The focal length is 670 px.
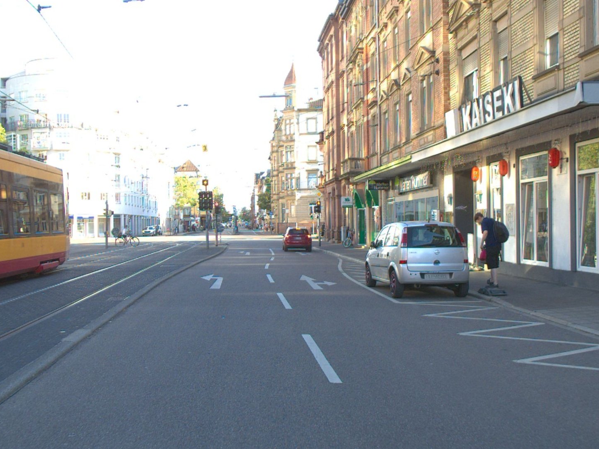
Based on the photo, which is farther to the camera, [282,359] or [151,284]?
[151,284]

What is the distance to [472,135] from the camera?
61.0 ft

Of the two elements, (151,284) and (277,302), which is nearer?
(277,302)

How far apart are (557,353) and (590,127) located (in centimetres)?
827

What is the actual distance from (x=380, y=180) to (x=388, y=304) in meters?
21.0

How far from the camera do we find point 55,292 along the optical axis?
14532 mm

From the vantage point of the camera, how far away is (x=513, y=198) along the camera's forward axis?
1931cm

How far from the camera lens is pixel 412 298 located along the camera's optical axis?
47.2 feet

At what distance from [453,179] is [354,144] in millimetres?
21356

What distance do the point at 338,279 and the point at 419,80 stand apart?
12347 mm

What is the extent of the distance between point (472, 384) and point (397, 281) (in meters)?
8.16

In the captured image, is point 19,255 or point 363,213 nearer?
point 19,255

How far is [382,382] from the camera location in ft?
21.7

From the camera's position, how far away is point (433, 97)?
2641 cm

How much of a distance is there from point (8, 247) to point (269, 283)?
6.56m

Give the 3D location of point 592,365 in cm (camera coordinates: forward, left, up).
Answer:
(770, -331, -152)

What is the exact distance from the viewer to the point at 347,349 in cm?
839

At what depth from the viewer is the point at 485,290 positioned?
15009mm

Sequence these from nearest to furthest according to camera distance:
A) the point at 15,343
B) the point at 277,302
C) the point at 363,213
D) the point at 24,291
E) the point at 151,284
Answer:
1. the point at 15,343
2. the point at 277,302
3. the point at 24,291
4. the point at 151,284
5. the point at 363,213

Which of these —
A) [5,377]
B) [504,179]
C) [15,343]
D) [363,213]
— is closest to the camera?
[5,377]

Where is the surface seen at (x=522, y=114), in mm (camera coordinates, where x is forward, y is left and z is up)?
(15501, -5091, 2384)

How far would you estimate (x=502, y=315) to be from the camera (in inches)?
461

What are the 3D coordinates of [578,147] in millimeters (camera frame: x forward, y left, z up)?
(15653, -6392, 1674)
